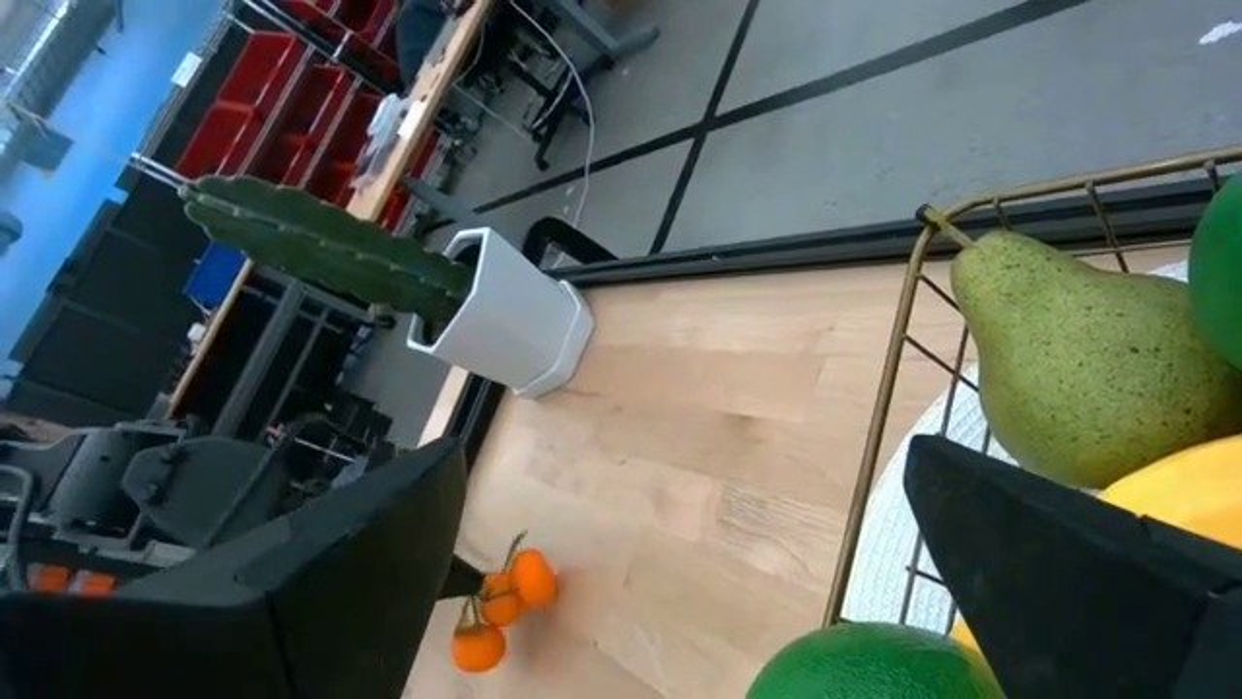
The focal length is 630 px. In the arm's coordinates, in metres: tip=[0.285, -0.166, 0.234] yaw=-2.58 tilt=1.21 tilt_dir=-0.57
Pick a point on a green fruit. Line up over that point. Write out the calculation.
Green fruit: at (860, 661)
Spot straight below the gripper: (1128, 660)
Offset right in the image ≈ -0.021 m
Offset up in the image ≈ -0.019 m
Image right, in the arm's axes = (cos(yaw), sin(yaw)) = (cos(-2.58), sin(-2.58)) = (-0.846, -0.533)
Image up, in the arm's axes = (-sin(yaw), cos(yaw)) = (0.533, -0.846)
Move = offset right * image right + offset up * image up = -0.021 * (-0.846, -0.533) + (-0.019) * (0.533, -0.846) = (0.008, 0.027) m
New position = tip + move = (0.285, -0.166) + (0.008, 0.027) = (0.293, -0.139) m
Length of the move = sqrt(0.008^2 + 0.027^2) = 0.028 m
Lined up to begin with (within 0.02 m)? 0.028 >= 0.02, so no
